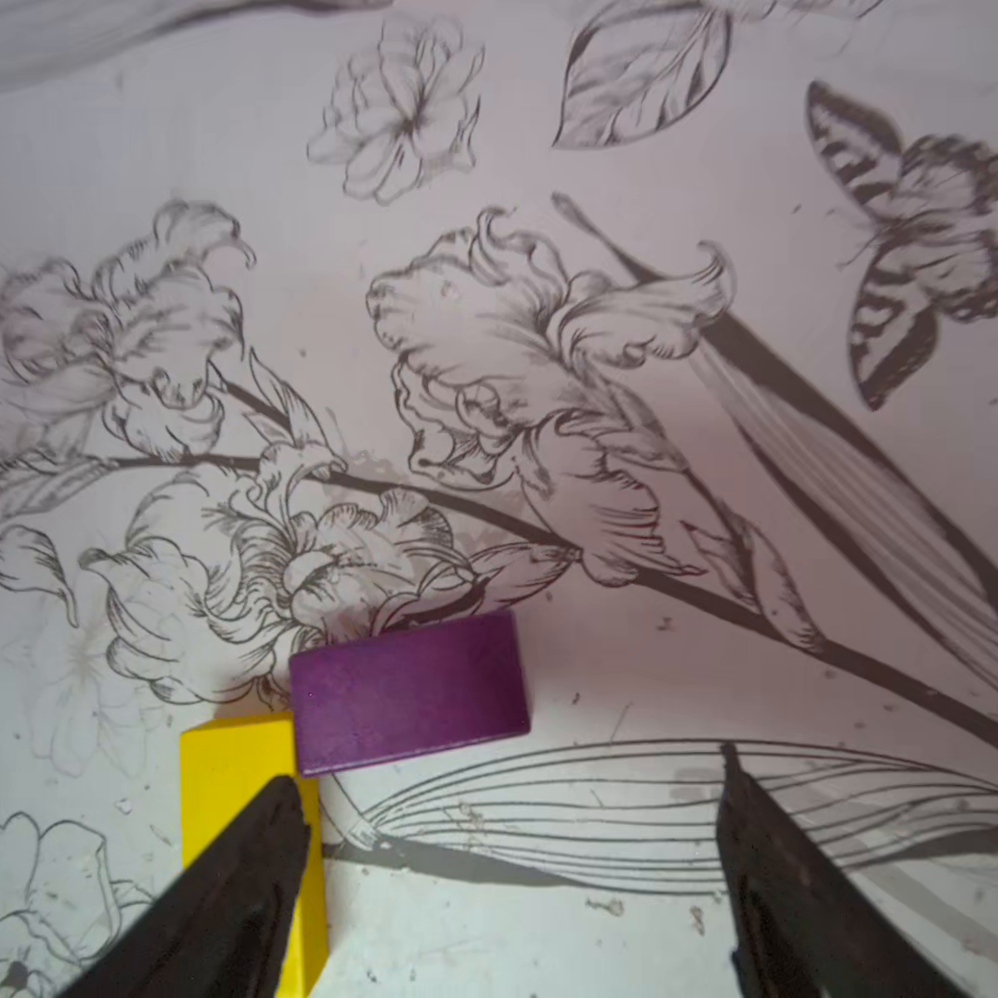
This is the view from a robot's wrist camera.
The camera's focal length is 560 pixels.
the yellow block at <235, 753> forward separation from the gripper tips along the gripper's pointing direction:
3.6 cm
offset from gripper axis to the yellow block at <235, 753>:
Left: 7.0 cm / down: 3.2 cm
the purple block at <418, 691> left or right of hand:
Left
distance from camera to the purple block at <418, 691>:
14.2 cm
